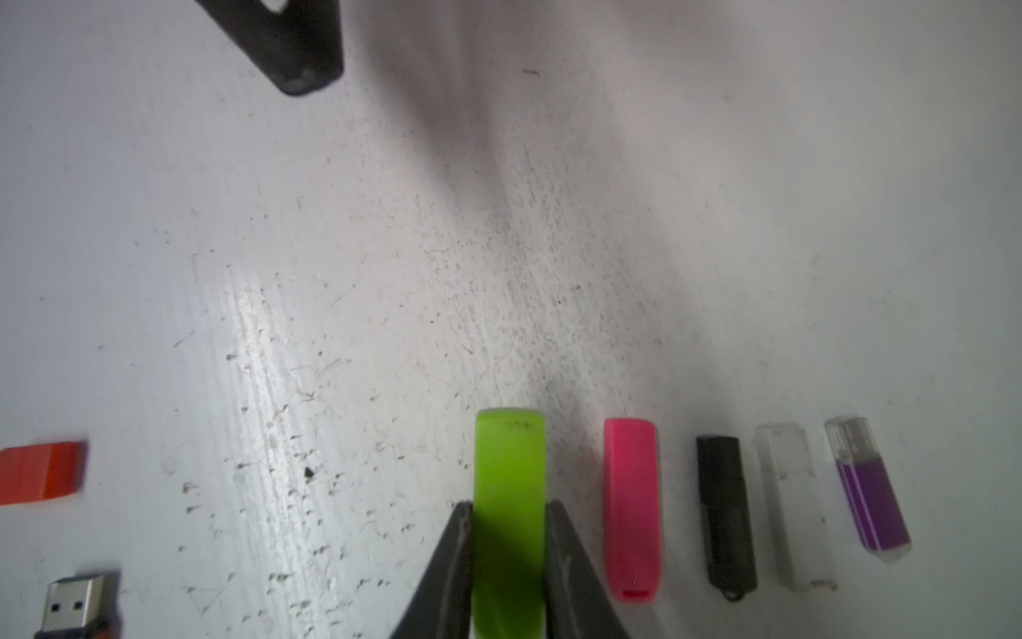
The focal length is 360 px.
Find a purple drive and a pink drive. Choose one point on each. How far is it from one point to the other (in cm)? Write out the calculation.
Purple drive: at (860, 464), depth ≈ 14.8 cm
Pink drive: at (629, 480), depth ≈ 13.4 cm
Offset in the image plane ≈ 10.1 cm
Depth offset = 14.8 − 13.4 = 1.4 cm
Total distance = √(offset in the image plane² + depth offset²) = √(10.1² + 1.4²) = 10.2 cm
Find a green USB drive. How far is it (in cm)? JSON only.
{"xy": [509, 502], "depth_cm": 9.0}
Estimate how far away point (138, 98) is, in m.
0.152
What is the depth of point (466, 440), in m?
0.137
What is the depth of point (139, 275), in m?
0.136
